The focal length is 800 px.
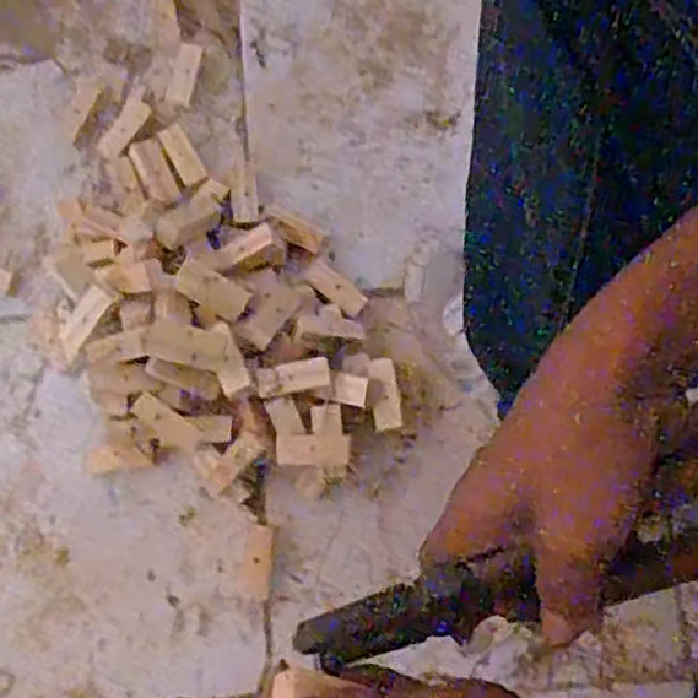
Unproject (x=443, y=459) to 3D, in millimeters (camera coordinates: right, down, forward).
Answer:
(71, 83, 603)

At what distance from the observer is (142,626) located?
1.934 feet

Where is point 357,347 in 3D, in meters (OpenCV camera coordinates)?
(0.006, -0.001, 0.593)

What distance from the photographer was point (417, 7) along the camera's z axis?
670 mm

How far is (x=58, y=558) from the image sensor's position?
59.9cm

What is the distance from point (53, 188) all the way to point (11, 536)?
274 millimetres

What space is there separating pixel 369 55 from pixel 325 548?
1.307 feet

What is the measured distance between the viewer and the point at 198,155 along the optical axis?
25.08 inches

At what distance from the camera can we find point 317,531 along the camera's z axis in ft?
1.969

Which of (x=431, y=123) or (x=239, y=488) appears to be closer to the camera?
(x=239, y=488)

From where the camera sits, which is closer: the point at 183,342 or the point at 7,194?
the point at 183,342

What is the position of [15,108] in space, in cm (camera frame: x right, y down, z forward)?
(-27.5, -19.8, 65.7)

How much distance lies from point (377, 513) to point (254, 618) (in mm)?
118

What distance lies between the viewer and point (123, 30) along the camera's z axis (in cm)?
66.6

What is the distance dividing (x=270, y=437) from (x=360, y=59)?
1.051 ft

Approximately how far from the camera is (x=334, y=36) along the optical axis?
0.665m

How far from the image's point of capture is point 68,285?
59.4 cm

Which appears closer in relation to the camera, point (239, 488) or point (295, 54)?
point (239, 488)

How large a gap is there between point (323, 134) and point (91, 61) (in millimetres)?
203

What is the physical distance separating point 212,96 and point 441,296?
0.256 m

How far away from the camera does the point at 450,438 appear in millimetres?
603
